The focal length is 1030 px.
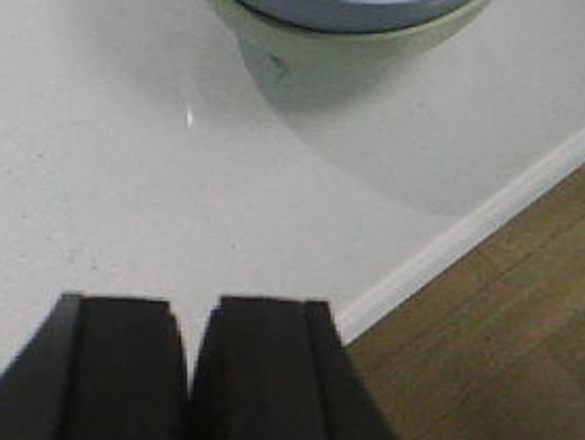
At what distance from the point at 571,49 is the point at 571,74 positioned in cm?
1.2

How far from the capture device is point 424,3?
322 mm

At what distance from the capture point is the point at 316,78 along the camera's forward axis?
1.303ft

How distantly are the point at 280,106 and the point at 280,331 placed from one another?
28.9cm

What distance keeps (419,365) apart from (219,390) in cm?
108.8

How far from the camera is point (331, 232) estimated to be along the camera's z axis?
372 millimetres

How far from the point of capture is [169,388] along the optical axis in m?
0.099

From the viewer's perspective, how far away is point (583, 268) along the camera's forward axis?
4.035 ft

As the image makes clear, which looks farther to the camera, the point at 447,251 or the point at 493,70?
the point at 493,70

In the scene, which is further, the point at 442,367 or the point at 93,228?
the point at 442,367

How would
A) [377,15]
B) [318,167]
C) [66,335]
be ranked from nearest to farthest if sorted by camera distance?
[66,335] < [377,15] < [318,167]

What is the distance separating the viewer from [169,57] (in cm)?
39.9

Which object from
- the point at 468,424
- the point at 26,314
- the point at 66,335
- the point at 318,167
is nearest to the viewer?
the point at 66,335

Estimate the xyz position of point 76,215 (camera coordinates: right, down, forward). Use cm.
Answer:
(-7.8, -0.1, 37.1)

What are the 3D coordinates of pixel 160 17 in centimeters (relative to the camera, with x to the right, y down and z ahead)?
(-5.3, -8.1, 40.7)

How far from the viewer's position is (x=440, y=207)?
37.9 centimetres

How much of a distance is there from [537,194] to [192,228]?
12.6cm

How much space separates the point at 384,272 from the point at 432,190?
37mm

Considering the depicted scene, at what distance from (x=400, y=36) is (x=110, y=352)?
25.0 centimetres

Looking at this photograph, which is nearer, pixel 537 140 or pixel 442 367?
pixel 537 140

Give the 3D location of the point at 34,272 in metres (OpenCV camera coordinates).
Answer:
(-0.091, 0.019, 0.361)

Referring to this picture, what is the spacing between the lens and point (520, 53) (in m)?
0.406

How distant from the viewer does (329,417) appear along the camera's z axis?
95 millimetres
